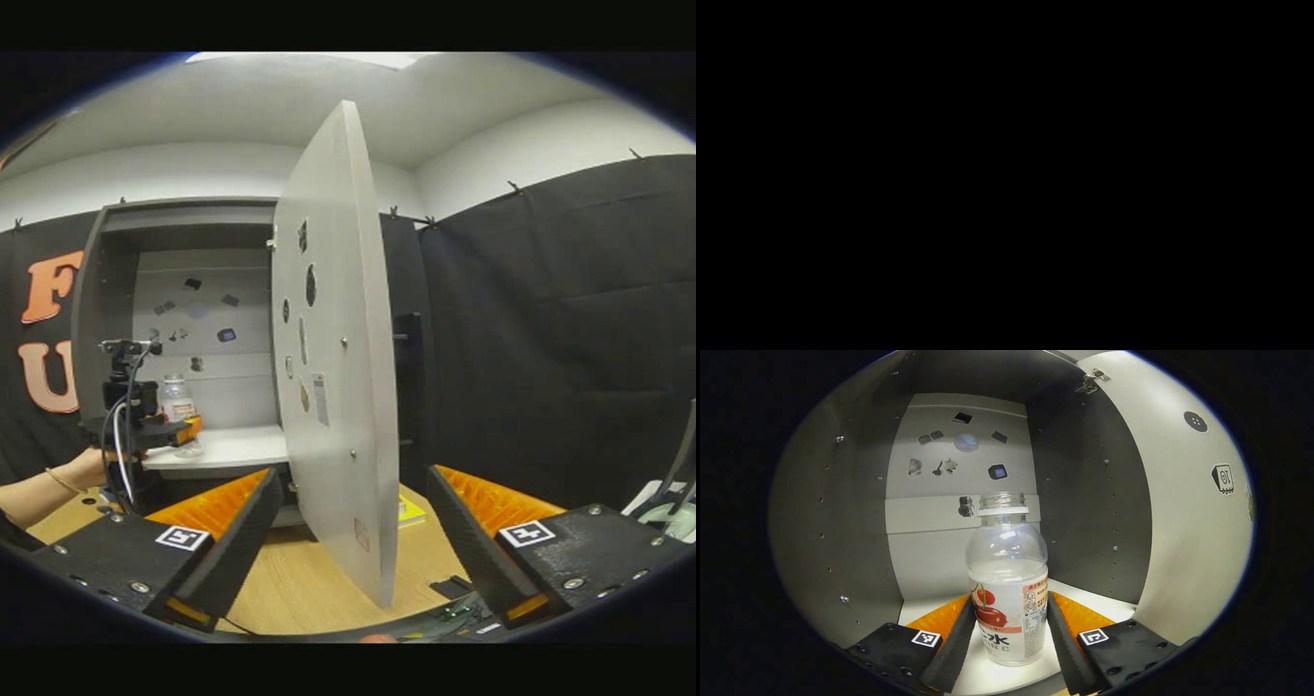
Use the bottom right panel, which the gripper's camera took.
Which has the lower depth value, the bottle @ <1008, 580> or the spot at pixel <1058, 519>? The bottle @ <1008, 580>.
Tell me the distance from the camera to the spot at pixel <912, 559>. 26.8 centimetres.
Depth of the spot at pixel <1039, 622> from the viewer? 9.9 centimetres.
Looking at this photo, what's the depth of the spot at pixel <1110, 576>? 22.3 centimetres.
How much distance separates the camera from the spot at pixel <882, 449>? 19.5 centimetres.
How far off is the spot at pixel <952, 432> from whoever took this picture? 31.4 centimetres.
